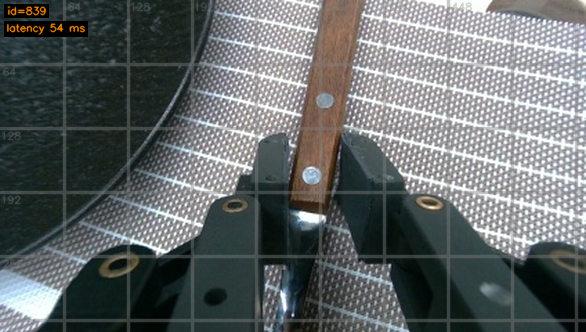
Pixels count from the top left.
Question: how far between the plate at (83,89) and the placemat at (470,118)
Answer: About 150 mm.

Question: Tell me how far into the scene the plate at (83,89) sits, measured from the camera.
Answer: About 118 mm.

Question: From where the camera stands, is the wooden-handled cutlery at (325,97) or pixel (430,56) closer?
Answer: The wooden-handled cutlery at (325,97).

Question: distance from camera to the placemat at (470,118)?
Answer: About 113 mm.

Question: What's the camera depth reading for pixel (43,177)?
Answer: About 104 mm.

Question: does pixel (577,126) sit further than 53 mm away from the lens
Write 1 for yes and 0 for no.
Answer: 1

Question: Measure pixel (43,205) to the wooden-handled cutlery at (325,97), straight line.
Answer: About 98 mm.

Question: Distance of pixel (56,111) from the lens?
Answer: About 117 mm.

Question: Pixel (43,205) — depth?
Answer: About 96 mm.

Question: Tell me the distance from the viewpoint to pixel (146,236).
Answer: About 112 mm.

